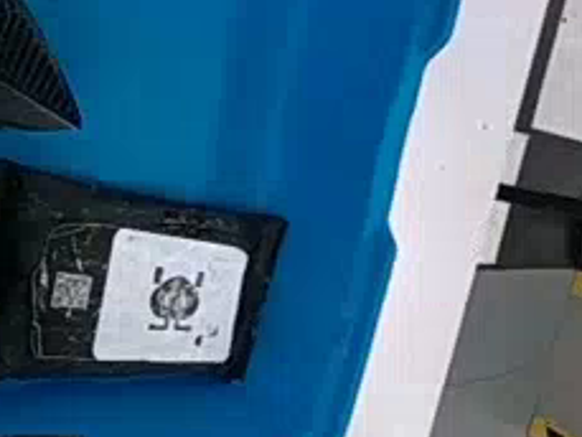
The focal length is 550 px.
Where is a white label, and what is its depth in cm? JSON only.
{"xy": [115, 293], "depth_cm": 22.7}
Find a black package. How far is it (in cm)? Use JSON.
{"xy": [11, 270], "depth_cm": 20.7}
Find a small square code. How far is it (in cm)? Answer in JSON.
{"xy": [72, 290], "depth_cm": 21.7}
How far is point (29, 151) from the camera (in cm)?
21.4
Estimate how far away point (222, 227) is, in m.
0.25
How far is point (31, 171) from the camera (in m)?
0.20
